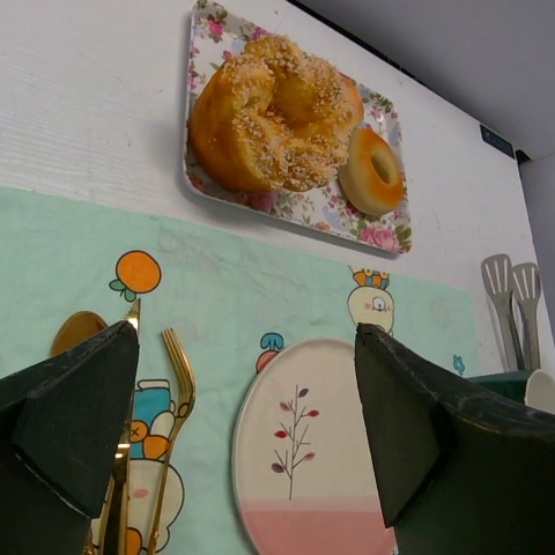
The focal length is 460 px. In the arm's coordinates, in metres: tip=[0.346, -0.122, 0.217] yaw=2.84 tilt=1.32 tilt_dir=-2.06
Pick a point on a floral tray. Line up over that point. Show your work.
Floral tray: pixel (219, 35)
Spot straight below the gripper: (77, 393)
Gap right in the image ~ 0.079 m
Gap up in the image ~ 0.356 m
Image right, in the arm's axes = (cos(yaw), sin(yaw)) = (cos(2.84), sin(2.84)) = (-0.955, 0.297)
Image up, in the arm's axes = (-sin(yaw), cos(yaw)) = (-0.297, -0.955)
Move = gap right * image right + gap up * image up = 0.079 * (-0.955, 0.297) + 0.356 * (-0.297, -0.955) = (-0.181, -0.317) m
Target = tip + move = (0.346, -0.122) + (-0.181, -0.317) = (0.165, -0.439) m
Length of the move = sqrt((-0.181)**2 + (-0.317)**2) = 0.365 m
Already lined up (within 0.02 m)? 0.365 >= 0.02, so no
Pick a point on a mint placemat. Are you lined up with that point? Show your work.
Mint placemat: pixel (239, 300)
Spot straight below the gripper: (77, 393)
Gap right in the image ~ 0.122 m
Gap up in the image ~ 0.088 m
Image right, in the arm's axes = (cos(yaw), sin(yaw)) = (cos(2.84), sin(2.84)) = (-0.955, 0.297)
Image up, in the arm's axes = (-sin(yaw), cos(yaw)) = (-0.297, -0.955)
Move = gap right * image right + gap up * image up = 0.122 * (-0.955, 0.297) + 0.088 * (-0.297, -0.955) = (-0.143, -0.048) m
Target = tip + move = (0.346, -0.122) + (-0.143, -0.048) = (0.203, -0.170) m
Length of the move = sqrt((-0.143)**2 + (-0.048)**2) = 0.151 m
Lined up (within 0.02 m)? 0.151 >= 0.02, so no
